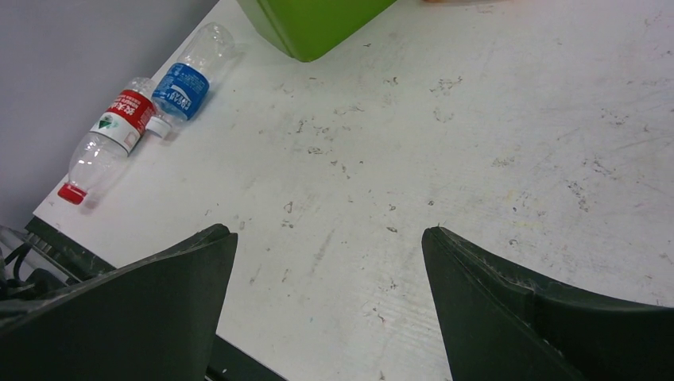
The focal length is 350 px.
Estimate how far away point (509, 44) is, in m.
0.403
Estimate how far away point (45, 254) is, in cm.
50.6
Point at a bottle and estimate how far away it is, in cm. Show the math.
Position in the image: (106, 146)
Edges: (68, 201), (151, 80)
Size in pixels = √((151 − 68)² + (201 − 80)²) = 147 px
Physical size ≈ 23.0 cm
Depth = focal length × physical size ÷ size in pixels = 350 × 23.0 ÷ 147 = 54.8 cm
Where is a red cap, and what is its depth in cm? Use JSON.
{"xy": [71, 194], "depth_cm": 49.4}
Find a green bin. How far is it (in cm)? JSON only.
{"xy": [305, 25], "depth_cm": 47.7}
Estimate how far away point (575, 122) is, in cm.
32.0
